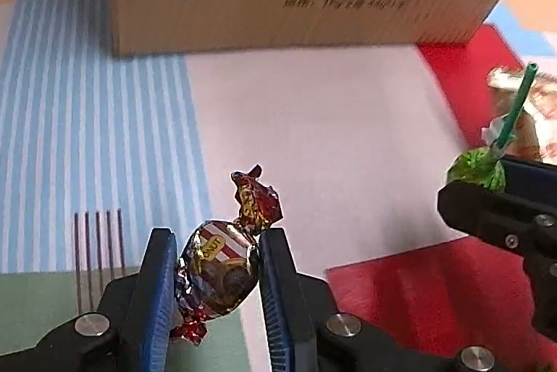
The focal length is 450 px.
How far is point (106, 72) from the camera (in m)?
0.221
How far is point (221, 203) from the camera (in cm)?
18.6
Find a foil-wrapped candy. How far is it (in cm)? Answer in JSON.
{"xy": [215, 275], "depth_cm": 11.0}
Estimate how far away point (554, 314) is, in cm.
7.5
